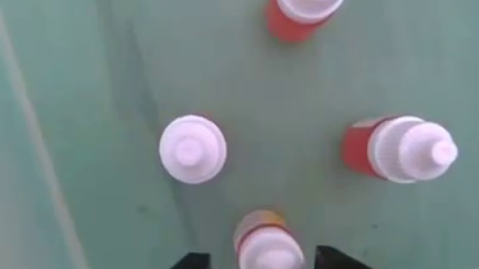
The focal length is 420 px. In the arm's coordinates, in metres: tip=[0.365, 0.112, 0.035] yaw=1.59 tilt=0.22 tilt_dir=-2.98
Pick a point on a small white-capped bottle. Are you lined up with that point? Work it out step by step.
Small white-capped bottle: pixel (270, 253)
Going straight down, the gripper lands at: (264, 263)
Gap right in the picture ≈ 0.001 m
Gap up in the picture ≈ 0.002 m
Picture right, in the arm's axes = (cos(yaw), sin(yaw)) = (cos(1.59), sin(1.59)) = (-0.019, 1.000)
Picture up, in the arm's axes = (-sin(yaw), cos(yaw)) = (-1.000, -0.019)
Move = gap right · picture right + gap up · picture up = 0.001 · (-0.019, 1.000) + 0.002 · (-1.000, -0.019) = (-0.002, 0.001) m
Target = tip + move = (0.365, 0.112) + (-0.002, 0.001) = (0.363, 0.113) m
Length of the move = √((-0.002)² + 0.001²) = 0.002 m
Lined up (within 0.02 m)? 0.002 < 0.02, so yes
